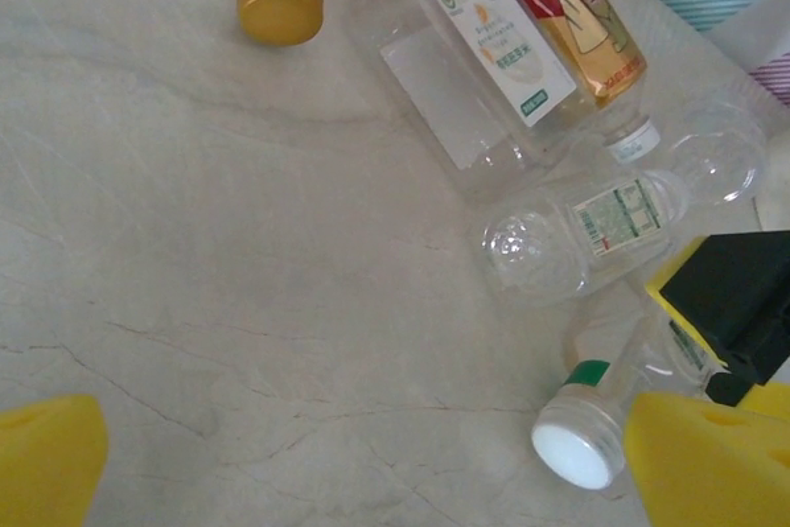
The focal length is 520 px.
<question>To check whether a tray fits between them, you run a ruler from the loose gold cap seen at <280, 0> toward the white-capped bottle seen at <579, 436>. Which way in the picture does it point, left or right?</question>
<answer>Right.</answer>
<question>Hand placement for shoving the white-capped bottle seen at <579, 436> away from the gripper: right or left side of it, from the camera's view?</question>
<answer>Left.</answer>
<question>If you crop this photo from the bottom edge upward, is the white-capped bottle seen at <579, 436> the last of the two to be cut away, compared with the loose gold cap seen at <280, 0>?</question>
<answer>No.</answer>
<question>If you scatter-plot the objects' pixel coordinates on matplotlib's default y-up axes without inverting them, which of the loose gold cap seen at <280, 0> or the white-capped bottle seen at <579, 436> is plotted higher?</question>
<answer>The white-capped bottle.</answer>
